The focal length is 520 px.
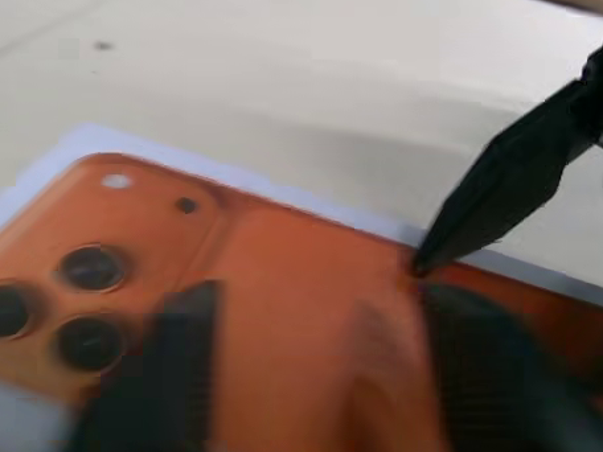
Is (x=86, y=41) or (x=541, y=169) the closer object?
(x=541, y=169)

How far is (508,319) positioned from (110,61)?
215mm

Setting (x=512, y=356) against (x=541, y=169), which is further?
(x=541, y=169)

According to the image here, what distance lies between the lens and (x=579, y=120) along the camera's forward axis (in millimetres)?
147

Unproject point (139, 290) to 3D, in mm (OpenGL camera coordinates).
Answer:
(-41, -16, -128)

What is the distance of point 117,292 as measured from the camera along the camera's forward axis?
0.13 m

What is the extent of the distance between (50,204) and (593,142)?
0.510ft

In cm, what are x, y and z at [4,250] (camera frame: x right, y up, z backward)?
(-7.6, -0.6, -12.8)

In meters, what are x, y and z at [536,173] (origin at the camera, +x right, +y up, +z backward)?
(0.064, 0.014, -0.145)

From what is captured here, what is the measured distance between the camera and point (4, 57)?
0.22 m

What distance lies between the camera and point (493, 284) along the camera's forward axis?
16.1 centimetres

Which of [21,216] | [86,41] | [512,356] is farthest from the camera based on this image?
[86,41]

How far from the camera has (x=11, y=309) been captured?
115 millimetres

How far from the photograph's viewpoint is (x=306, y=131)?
0.22m

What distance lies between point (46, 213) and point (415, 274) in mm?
106

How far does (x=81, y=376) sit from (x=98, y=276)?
0.103 feet

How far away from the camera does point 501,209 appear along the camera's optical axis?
0.14m

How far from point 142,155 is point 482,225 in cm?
10.8

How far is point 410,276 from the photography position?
0.497ft

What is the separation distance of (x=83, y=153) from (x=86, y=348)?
0.261 feet

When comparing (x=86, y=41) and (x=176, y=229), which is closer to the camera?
(x=176, y=229)

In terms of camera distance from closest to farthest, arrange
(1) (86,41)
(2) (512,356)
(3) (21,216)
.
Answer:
(2) (512,356)
(3) (21,216)
(1) (86,41)

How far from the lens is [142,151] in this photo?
0.17 meters
